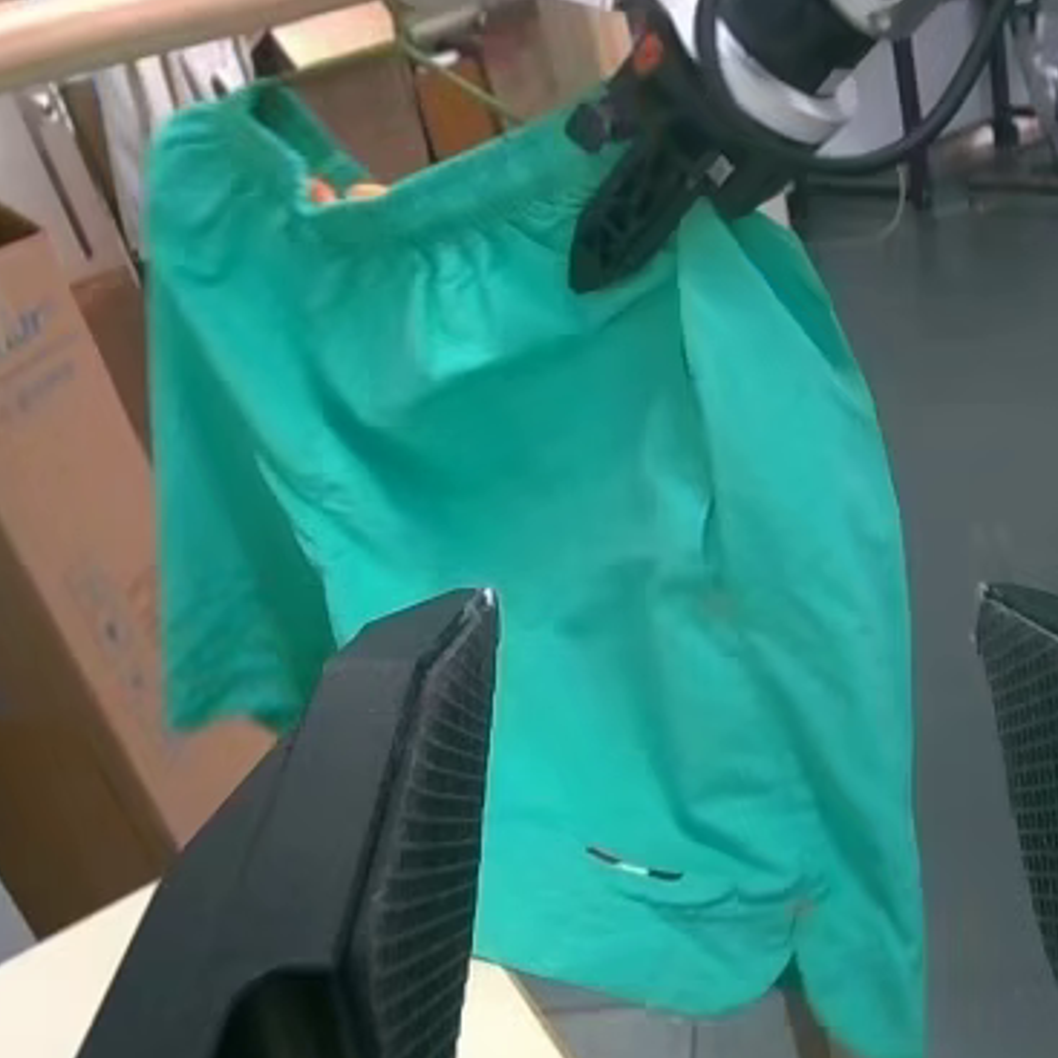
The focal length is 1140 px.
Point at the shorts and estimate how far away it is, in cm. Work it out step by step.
Location: (586, 552)
Opposite edges: (163, 592), (906, 564)
Size in the image = √((906 - 163)² + (592 - 564)²) = 744 px
True size ≈ 26.6 cm
Distance from the camera = focal length × true size / size in the image = 1140 × 26.6 / 744 = 40.8 cm
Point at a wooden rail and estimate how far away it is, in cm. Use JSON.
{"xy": [41, 27], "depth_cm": 34.8}
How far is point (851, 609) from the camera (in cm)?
36.3
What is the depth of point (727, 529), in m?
0.365
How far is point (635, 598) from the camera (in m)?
0.388
